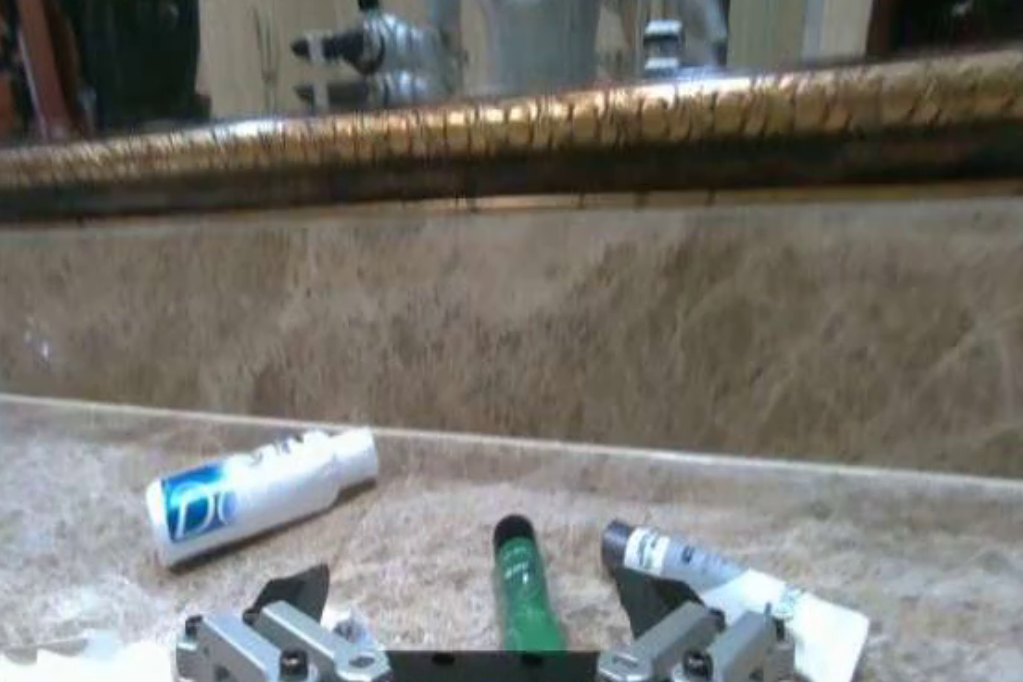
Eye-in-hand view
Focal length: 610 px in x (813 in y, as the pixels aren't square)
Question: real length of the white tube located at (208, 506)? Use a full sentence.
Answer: Measured end to end, the white tube located at (208, 506) is approximately 5.4 inches.

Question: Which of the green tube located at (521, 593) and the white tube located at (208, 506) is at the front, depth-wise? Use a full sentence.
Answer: Between the green tube located at (521, 593) and the white tube located at (208, 506), the one closer to the camera is the green tube.

